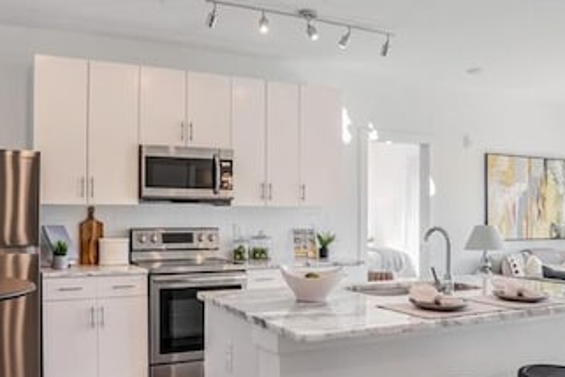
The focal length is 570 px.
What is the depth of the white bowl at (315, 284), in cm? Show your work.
Endpoints: (280, 274), (344, 275)
Actual span ~ 28.5 cm
Apparent span = sqrt((344 - 280)**2 + (275 - 274)**2) = 64 px
Depth = focal length * actual span / apparent span = 570 * 28.5 / 64 = 253.8 cm
